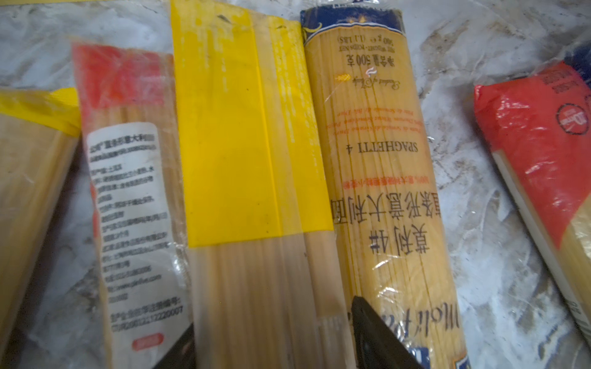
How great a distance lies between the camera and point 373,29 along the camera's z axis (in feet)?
0.46

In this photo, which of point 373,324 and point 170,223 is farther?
point 170,223

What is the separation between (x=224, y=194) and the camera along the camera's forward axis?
93 mm

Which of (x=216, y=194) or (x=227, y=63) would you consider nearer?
(x=216, y=194)

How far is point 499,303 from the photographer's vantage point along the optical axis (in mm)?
140

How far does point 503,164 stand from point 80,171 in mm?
291

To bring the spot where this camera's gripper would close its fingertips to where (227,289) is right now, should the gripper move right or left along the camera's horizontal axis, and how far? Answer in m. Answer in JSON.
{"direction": "left", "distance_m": 0.024}

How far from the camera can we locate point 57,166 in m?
0.12

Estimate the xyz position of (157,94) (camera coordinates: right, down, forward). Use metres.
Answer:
(-0.071, -0.049, 0.110)

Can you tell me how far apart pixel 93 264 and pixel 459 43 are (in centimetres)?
31.6

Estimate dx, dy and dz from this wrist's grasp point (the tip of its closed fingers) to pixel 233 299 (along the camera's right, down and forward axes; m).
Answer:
(-0.022, -0.012, -0.013)

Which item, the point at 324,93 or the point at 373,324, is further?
the point at 324,93

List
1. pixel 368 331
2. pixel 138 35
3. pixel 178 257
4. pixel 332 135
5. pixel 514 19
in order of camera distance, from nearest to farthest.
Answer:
pixel 368 331
pixel 178 257
pixel 332 135
pixel 138 35
pixel 514 19

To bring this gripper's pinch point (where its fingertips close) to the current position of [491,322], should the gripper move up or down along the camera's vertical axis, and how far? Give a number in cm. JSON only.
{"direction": "down", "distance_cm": 2.9}

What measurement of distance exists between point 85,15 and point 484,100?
299 mm

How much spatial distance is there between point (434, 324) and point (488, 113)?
5.43 inches

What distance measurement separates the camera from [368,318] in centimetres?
7.7

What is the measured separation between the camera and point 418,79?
168mm

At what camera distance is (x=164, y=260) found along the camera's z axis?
0.308 ft

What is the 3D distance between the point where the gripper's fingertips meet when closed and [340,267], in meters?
0.03

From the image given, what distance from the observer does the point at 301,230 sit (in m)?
0.10

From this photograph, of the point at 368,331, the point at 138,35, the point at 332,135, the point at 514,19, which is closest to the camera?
the point at 368,331

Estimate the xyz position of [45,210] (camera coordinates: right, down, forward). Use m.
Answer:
(-0.140, 0.008, 0.117)

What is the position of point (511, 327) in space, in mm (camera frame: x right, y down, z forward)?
(148, 83, 138)

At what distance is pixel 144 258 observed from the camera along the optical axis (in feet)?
0.30

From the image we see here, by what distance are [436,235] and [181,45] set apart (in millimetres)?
172

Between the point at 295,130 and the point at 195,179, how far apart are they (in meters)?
0.06
